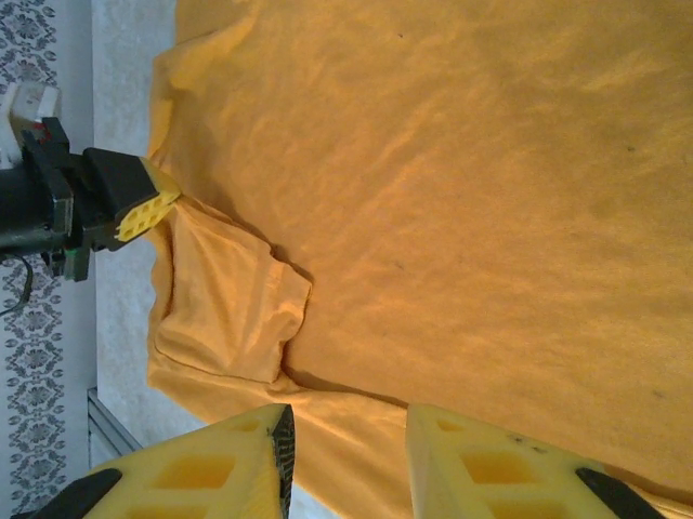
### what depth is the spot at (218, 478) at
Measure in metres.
Around 0.069 m.

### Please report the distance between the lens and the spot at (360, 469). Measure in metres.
Depth: 0.254 m.

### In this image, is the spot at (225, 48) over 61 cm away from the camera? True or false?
False.

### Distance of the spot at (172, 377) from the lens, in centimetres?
It's roughly 41.7 cm from the lens.

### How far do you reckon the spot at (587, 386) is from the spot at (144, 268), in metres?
~0.469 m

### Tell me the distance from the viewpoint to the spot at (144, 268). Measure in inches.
I'd estimate 19.5 in.

